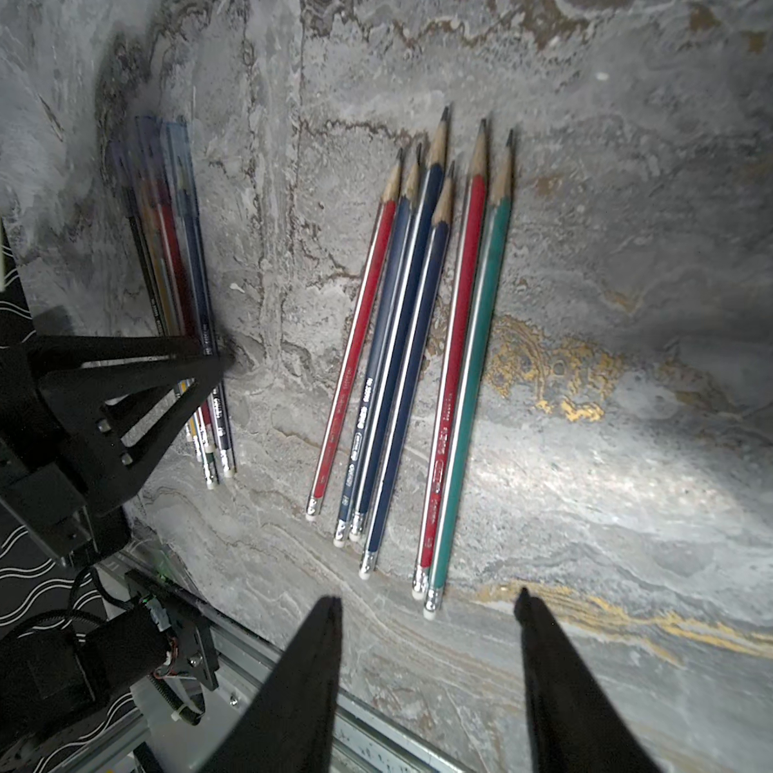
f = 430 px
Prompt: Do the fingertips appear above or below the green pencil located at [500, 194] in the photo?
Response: The fingertips appear below the green pencil located at [500, 194] in the photo.

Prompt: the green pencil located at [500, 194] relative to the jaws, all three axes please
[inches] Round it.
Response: Right 1 inch, then up 3 inches, then forward 3 inches.

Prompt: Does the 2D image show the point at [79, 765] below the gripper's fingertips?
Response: Yes.

